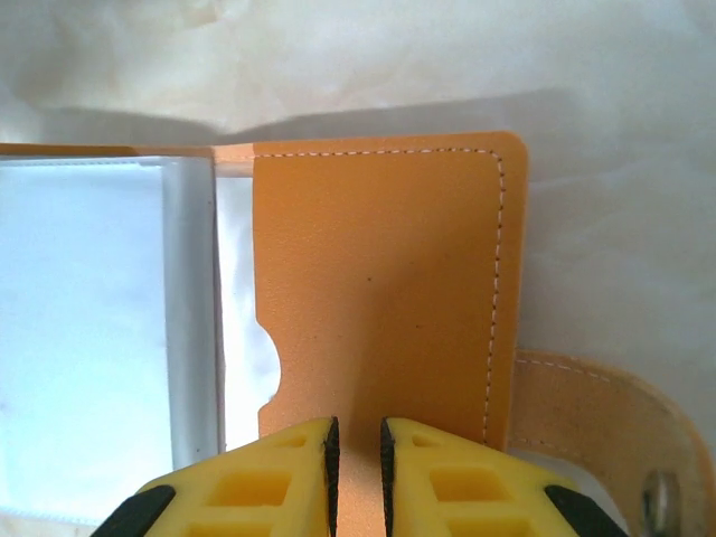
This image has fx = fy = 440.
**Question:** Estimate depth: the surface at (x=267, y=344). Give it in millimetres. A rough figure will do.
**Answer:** 111 mm

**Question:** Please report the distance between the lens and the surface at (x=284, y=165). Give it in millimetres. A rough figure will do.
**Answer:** 92 mm

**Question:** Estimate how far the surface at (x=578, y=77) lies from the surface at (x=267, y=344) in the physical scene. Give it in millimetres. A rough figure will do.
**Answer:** 89 mm

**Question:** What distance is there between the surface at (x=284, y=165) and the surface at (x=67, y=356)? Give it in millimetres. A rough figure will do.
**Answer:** 77 mm

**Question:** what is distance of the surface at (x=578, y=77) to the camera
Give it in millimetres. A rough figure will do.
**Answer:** 80 mm

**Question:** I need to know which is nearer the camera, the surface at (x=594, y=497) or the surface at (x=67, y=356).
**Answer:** the surface at (x=594, y=497)

